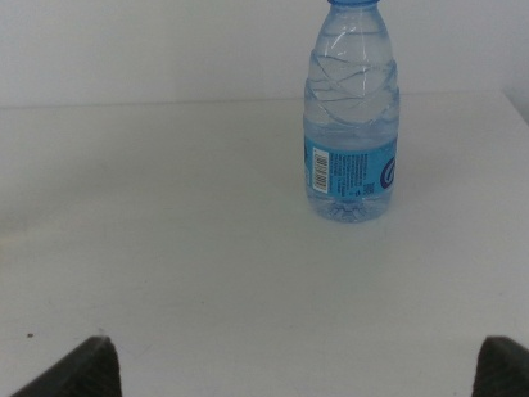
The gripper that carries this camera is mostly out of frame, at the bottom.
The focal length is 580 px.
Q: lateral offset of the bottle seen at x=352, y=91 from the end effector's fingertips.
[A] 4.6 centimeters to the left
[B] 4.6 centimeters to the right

[B]

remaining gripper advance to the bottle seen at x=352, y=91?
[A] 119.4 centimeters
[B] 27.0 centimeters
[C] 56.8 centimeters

[B]

